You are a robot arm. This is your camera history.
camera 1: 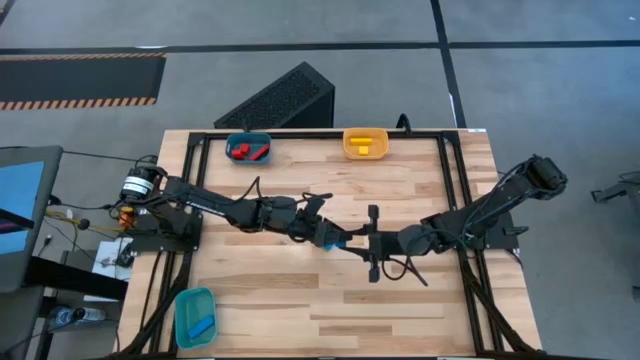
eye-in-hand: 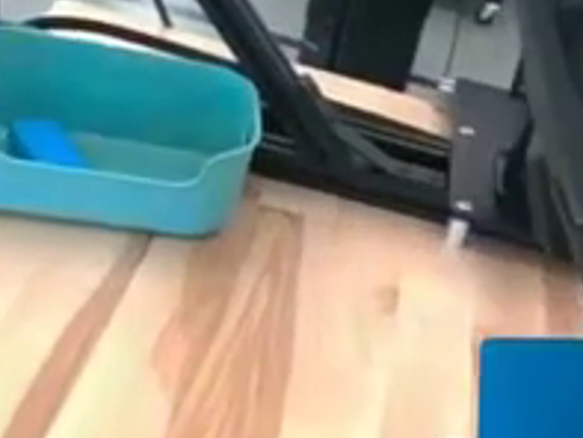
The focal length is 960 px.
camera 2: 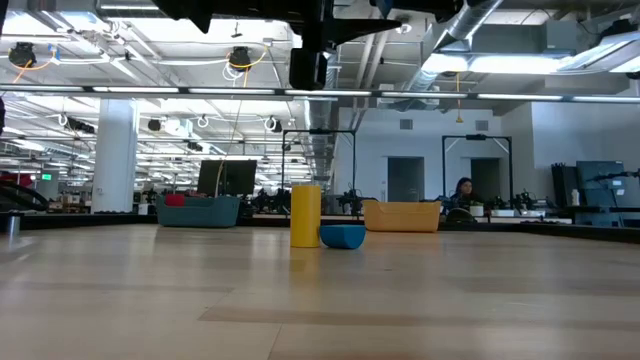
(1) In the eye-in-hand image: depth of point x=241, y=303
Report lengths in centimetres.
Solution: approx. 51.1 centimetres
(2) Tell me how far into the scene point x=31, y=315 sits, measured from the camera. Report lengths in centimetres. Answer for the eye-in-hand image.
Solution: approx. 47.4 centimetres
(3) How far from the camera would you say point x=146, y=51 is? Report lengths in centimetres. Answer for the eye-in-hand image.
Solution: approx. 59.0 centimetres
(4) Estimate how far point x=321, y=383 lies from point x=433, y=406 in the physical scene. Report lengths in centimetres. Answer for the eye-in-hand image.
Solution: approx. 5.6 centimetres
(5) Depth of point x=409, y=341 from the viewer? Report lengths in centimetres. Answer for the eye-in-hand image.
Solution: approx. 50.7 centimetres
